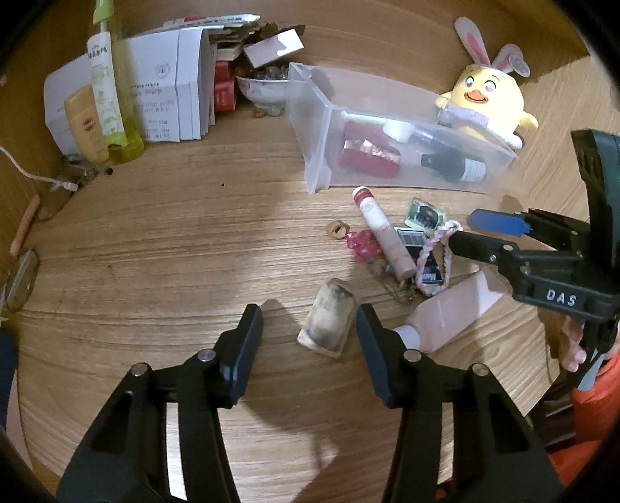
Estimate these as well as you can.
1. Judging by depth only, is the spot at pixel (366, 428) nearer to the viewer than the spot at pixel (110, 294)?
yep
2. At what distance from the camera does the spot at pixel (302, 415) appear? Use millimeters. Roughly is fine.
98 mm
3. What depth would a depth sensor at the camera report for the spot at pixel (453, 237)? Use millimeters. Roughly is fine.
152 mm
